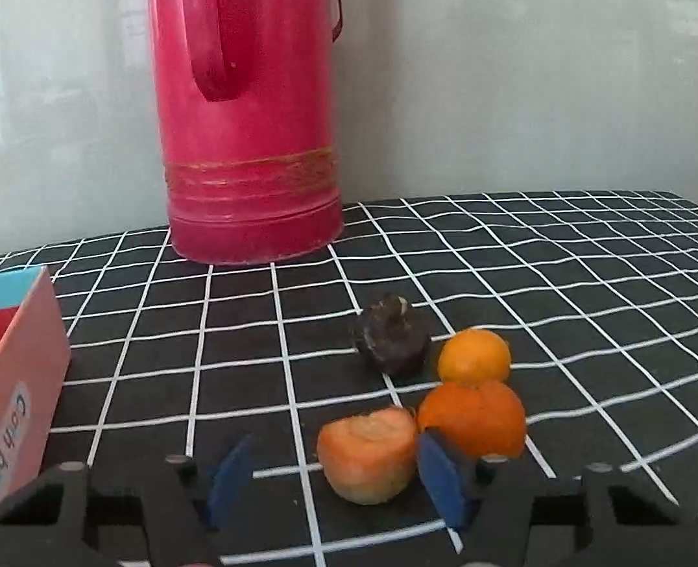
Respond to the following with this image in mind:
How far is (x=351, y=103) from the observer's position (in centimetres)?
46.1

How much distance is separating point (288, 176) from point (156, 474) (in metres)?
0.279

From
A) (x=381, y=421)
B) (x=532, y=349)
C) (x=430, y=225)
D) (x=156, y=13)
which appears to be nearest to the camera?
(x=381, y=421)

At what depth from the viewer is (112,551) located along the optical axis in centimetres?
13.2

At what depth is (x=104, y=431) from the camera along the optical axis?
0.624ft

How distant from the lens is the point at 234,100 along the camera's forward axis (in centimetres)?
30.3

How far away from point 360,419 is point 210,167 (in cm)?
22.9

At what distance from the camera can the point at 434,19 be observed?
1.448 ft

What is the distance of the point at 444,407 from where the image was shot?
16.1cm

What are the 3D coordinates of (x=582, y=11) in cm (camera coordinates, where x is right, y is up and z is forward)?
(27.5, 33.0, 46.1)

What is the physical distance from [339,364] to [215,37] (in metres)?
0.203

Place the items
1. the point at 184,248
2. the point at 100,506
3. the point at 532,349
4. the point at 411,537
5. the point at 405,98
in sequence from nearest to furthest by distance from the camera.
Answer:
the point at 100,506 → the point at 411,537 → the point at 532,349 → the point at 184,248 → the point at 405,98

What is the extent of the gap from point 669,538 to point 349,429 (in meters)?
0.117

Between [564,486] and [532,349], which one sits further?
[532,349]

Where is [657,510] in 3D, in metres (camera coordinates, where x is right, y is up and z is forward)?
(0.058, -0.041, 0.070)

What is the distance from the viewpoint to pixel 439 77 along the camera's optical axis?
1.533 ft

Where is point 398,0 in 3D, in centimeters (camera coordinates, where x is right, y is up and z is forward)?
(5.0, 28.7, 42.7)

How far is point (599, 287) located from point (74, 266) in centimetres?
41.5

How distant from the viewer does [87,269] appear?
35.6 centimetres

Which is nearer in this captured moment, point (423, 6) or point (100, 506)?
point (100, 506)

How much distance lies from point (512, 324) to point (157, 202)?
358 mm

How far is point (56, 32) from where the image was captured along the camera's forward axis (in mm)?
364

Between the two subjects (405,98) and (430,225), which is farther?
(405,98)
